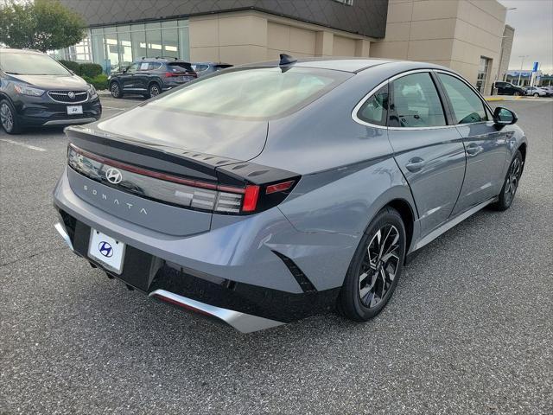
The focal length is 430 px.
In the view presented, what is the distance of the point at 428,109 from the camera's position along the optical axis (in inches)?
121

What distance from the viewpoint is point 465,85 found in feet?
12.3

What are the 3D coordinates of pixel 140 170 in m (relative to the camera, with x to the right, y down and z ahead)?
(-0.64, -0.17, 2.01)

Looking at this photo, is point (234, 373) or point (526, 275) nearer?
point (234, 373)

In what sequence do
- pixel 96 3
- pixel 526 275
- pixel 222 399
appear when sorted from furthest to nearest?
pixel 96 3 → pixel 526 275 → pixel 222 399

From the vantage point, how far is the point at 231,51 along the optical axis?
22.2m

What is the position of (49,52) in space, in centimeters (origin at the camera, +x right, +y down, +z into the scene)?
(-1430, -978, 2700)

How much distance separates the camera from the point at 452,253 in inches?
143

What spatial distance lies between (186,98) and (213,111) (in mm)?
460

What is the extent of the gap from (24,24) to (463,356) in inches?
1073

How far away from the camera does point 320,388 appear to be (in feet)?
6.66

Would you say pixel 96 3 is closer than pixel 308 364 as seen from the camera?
No

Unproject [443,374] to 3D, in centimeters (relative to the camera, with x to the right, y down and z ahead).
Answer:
(83, 83, 213)

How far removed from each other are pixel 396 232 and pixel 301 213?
0.95m

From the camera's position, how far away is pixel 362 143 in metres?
2.33

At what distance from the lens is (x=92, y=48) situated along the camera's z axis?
30094 millimetres

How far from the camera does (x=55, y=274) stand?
2.99 meters

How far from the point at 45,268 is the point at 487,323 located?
2989 mm

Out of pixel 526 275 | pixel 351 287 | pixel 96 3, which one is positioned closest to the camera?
pixel 351 287

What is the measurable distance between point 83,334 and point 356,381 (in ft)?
4.88

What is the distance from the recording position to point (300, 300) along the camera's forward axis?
2029 mm

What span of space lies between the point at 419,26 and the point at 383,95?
103 ft

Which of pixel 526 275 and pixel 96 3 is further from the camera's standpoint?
pixel 96 3
